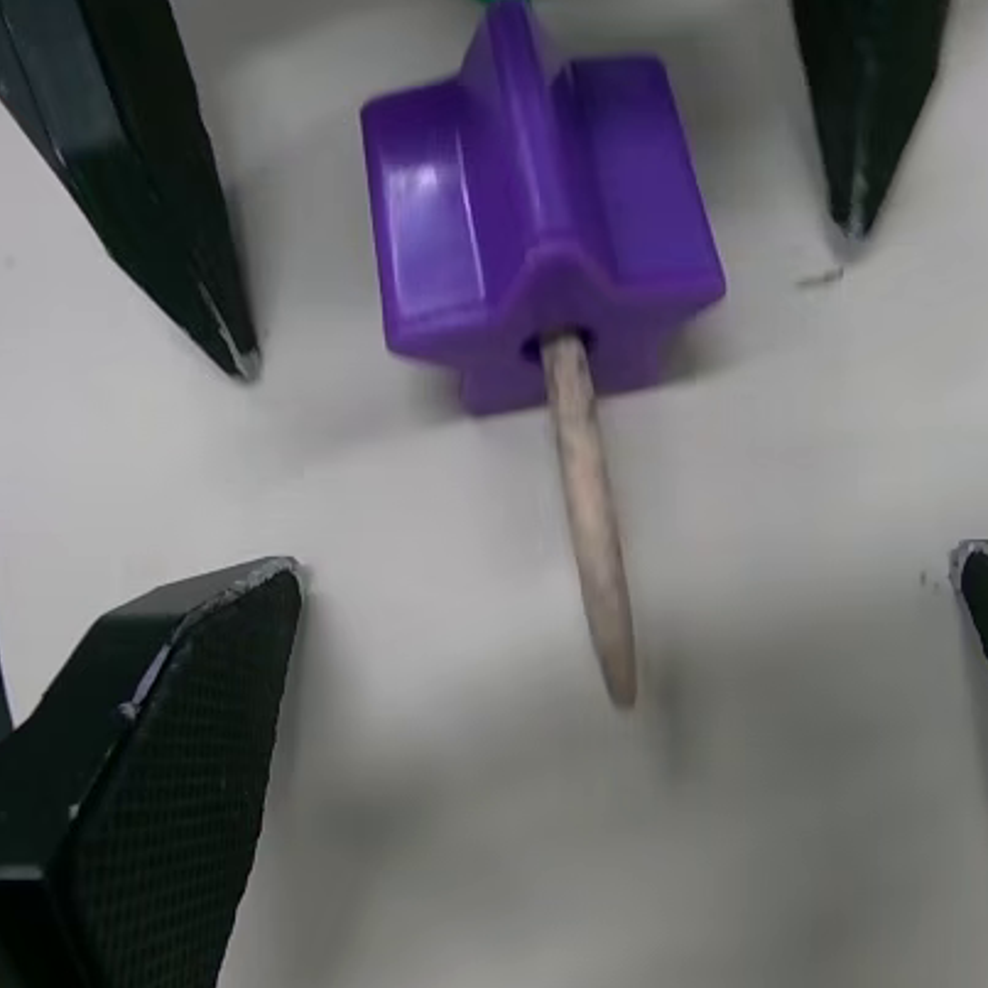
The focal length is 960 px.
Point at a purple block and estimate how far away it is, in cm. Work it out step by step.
Location: (535, 204)
Edge pixels: (502, 2), (558, 328)
Apparent size = sqrt((558 - 502)^2 + (328 - 2)^2) = 331 px
True size ≈ 3.2 cm
Depth = focal length * true size / apparent size = 960 * 3.2 / 331 = 9.3 cm
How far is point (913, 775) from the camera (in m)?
0.099
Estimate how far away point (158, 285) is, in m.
0.105
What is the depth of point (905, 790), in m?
0.098
